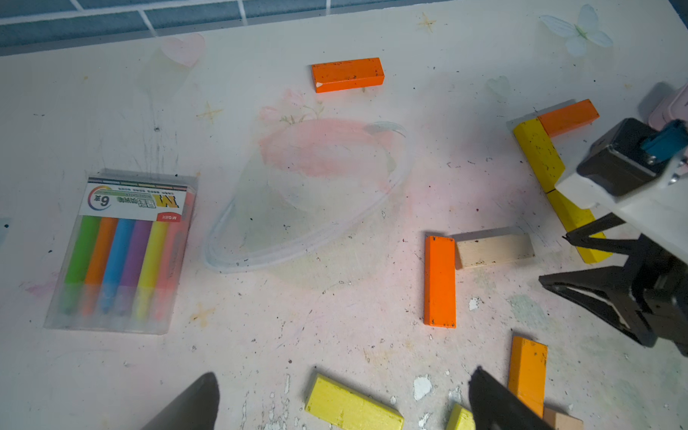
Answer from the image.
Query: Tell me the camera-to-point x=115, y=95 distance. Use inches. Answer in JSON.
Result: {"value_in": 12.3}
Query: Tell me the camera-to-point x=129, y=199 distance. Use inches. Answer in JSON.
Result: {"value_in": 10.2}
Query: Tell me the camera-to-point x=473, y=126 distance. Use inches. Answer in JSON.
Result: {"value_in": 13.4}
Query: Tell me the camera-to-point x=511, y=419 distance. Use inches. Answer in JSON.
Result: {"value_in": 2.6}
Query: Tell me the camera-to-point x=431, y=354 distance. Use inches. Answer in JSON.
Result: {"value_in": 10.1}
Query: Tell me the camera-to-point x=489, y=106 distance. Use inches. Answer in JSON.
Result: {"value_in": 13.9}
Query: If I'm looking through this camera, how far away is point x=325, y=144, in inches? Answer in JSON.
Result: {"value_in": 12.4}
